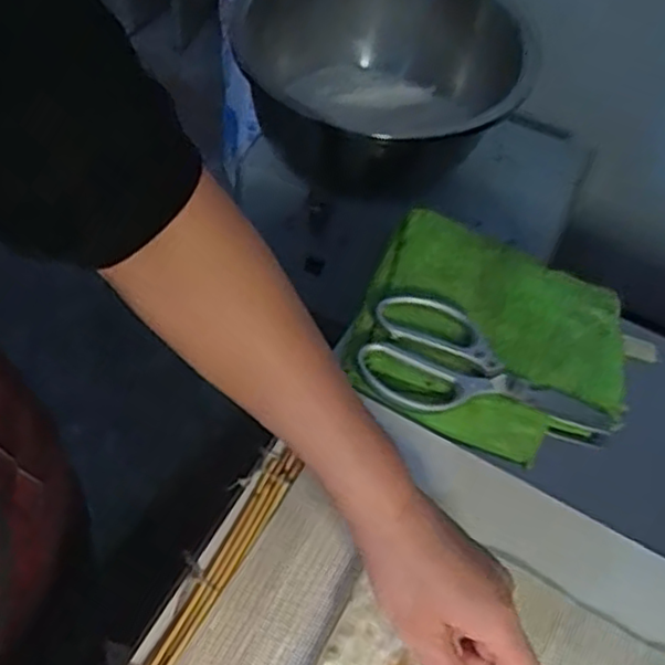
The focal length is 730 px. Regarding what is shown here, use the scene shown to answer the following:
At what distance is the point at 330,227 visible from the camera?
1169 millimetres

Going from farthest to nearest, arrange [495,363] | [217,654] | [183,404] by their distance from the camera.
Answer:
1. [183,404]
2. [495,363]
3. [217,654]

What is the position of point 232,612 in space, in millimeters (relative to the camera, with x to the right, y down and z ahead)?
(-66, 186, 472)

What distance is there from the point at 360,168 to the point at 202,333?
67.6cm

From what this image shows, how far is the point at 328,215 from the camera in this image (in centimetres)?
116.4

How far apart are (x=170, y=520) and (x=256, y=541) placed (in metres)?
0.920

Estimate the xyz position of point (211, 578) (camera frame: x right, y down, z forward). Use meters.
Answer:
(-0.082, 0.167, 0.483)

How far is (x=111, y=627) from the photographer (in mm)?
1255

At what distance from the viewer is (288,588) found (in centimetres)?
48.5

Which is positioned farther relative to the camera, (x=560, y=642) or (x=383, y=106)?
(x=383, y=106)

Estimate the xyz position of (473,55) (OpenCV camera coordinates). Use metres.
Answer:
(0.203, -0.407, 1.135)

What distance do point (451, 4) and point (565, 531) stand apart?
0.869 metres

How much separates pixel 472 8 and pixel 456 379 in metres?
0.723

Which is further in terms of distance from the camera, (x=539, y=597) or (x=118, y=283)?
(x=539, y=597)

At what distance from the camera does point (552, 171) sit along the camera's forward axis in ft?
3.976

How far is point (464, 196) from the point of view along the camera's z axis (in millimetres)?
1152

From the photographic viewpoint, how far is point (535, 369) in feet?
2.071

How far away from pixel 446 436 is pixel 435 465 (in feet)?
0.162

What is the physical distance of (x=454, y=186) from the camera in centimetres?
114.6

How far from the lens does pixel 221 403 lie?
140.5cm

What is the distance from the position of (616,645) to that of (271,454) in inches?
10.45

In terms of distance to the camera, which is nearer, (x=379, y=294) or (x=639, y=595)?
(x=639, y=595)

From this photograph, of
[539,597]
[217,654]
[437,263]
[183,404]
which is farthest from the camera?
[183,404]
